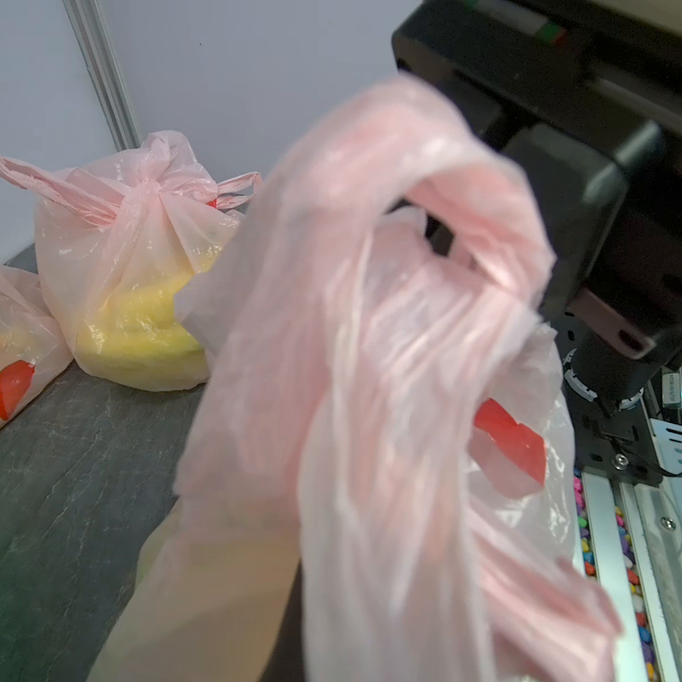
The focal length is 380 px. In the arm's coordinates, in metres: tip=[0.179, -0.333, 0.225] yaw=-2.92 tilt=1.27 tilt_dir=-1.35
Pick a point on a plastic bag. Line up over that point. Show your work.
Plastic bag: at (134, 225)
Spot straight below the gripper: (330, 677)
Gap right in the picture ≈ -0.167 m
Gap up in the picture ≈ 0.274 m
Picture right, in the arm's axes = (cos(yaw), sin(yaw)) = (cos(-2.92), sin(-2.92)) = (-0.976, -0.220)
Picture up, in the arm's axes = (-sin(yaw), cos(yaw)) = (0.220, -0.976)
Move = gap right * picture right + gap up * picture up = -0.167 * (-0.976, -0.220) + 0.274 * (0.220, -0.976) = (0.223, -0.231) m
New position = tip + move = (0.179, -0.333) + (0.223, -0.231) = (0.402, -0.564) m
Distance to move = sqrt(0.223^2 + (-0.231)^2) = 0.321 m
Lined up to begin with (within 0.02 m)? 0.321 >= 0.02, so no
